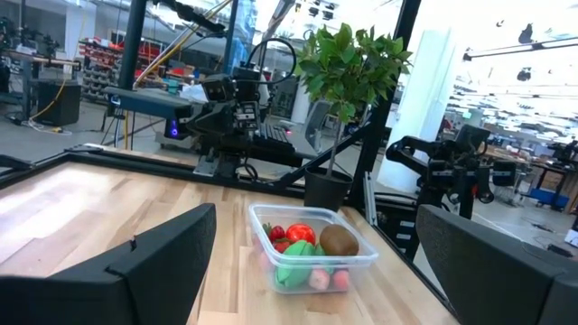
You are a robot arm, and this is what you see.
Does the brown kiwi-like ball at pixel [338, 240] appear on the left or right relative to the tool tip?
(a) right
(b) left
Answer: a
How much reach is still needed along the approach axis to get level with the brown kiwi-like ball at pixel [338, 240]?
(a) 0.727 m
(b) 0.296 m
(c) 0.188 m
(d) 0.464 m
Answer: b
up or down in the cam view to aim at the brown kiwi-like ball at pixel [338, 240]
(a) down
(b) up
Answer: a
